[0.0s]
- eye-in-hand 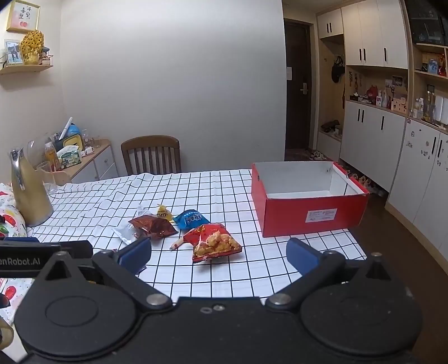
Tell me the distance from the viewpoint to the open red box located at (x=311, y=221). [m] around 0.450 metres
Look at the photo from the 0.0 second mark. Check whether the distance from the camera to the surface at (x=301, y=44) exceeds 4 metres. nope
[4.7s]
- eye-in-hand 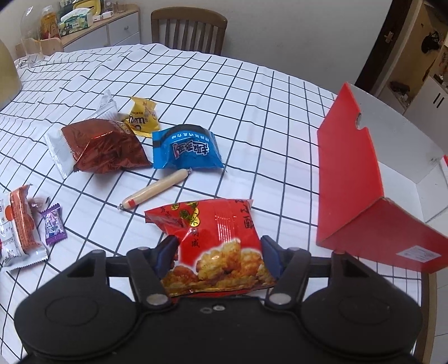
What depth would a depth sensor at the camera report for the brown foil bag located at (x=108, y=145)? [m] around 0.190 metres
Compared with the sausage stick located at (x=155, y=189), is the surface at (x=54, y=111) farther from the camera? yep
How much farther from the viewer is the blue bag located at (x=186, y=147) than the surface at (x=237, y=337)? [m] around 0.173 metres
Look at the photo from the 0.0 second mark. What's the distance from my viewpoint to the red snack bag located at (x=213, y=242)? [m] around 0.401 metres
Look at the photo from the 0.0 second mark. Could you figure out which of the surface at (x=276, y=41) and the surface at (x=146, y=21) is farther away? the surface at (x=276, y=41)
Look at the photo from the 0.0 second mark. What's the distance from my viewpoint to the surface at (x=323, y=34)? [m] around 2.031 metres
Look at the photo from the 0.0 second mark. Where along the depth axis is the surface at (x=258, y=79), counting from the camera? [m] around 1.246 metres
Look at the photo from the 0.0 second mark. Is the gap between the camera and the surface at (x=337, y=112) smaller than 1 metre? nope
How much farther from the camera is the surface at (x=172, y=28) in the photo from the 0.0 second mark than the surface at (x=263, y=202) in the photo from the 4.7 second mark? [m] 0.791 metres
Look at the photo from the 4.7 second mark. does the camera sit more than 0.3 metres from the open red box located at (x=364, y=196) nope
